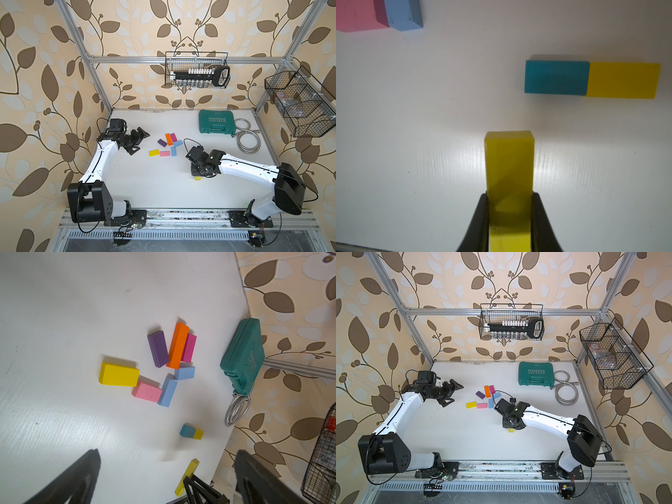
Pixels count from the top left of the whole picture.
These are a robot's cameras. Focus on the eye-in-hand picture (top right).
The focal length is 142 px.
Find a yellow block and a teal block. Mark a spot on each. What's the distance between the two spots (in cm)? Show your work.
Yellow block: pixel (622, 80), depth ≈ 13.4 cm
Teal block: pixel (557, 77), depth ≈ 13.9 cm
Difference across the image ≈ 6.1 cm
Depth difference = 13.9 − 13.4 = 0.5 cm
Total distance = √(difference across the image² + depth difference²) = √(6.1² + 0.5²) = 6.1 cm
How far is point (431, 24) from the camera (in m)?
0.156
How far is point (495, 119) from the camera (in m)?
0.164
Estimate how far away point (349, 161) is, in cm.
19.5
